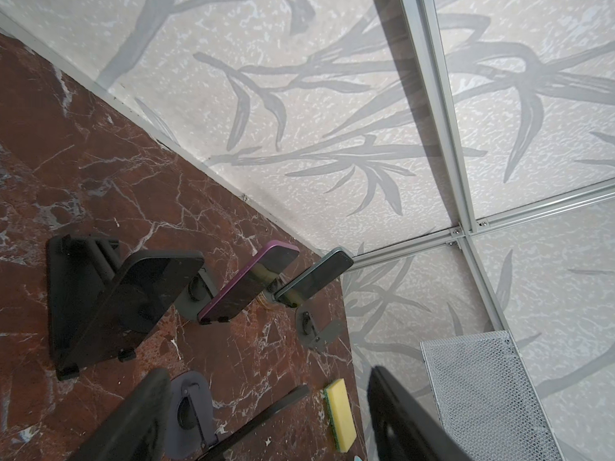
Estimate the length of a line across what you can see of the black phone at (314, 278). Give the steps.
Physical span ≈ 14.8 cm
Opposite edges: (282, 303), (349, 253)
Apparent span = sqrt((349 - 282)^2 + (303 - 253)^2) = 84 px
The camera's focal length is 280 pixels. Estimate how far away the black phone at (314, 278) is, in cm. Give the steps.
Depth = focal length * physical span / apparent span = 280 * 14.8 / 84 = 49.3 cm
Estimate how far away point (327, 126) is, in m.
0.502
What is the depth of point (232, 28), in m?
0.365
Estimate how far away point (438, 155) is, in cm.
57.3
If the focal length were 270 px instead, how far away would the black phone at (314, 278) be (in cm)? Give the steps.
Depth = focal length * physical span / apparent span = 270 * 14.8 / 84 = 47.6 cm
